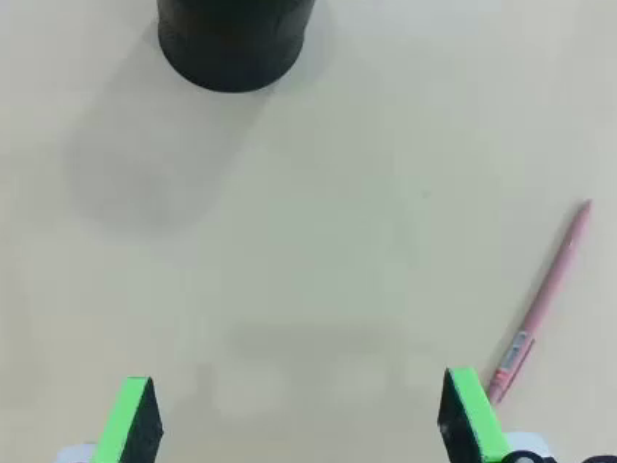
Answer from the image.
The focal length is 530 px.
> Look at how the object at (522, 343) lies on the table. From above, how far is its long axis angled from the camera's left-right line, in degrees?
57
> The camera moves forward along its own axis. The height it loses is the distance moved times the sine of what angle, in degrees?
76
